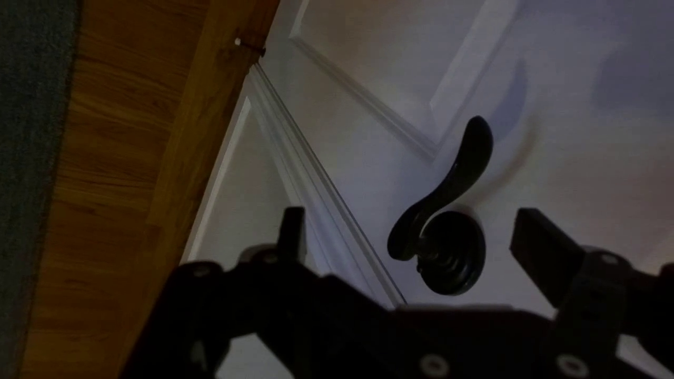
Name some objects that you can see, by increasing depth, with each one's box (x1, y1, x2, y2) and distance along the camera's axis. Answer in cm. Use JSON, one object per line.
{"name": "black door handle", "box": [387, 116, 493, 295], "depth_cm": 29.2}
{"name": "white door", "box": [244, 0, 674, 316], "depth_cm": 46.1}
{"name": "gray rug", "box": [0, 0, 79, 379], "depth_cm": 88.5}

